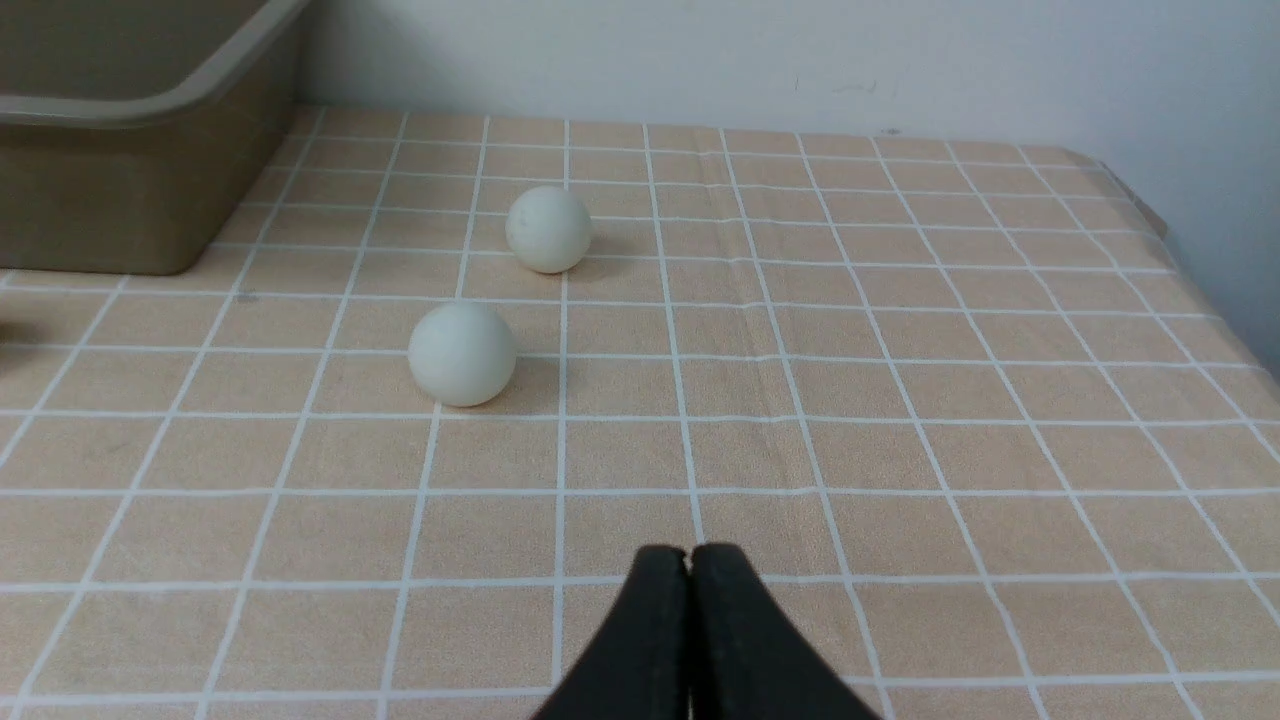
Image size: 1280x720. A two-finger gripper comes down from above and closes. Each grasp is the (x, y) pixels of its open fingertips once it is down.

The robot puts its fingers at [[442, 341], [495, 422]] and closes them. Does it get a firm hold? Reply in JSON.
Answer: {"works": true}

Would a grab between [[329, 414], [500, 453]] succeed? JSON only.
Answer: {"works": false, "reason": "misses"}

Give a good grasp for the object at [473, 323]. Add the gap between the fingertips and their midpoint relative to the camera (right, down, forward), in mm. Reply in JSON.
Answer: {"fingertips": [[369, 375], [523, 423]], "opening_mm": 66, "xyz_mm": [-81, 9, 343]}

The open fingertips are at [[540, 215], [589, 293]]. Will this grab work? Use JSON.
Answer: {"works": true}

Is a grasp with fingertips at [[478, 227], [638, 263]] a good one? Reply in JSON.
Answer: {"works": true}

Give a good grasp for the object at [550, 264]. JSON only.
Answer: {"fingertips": [[490, 272], [606, 237]]}

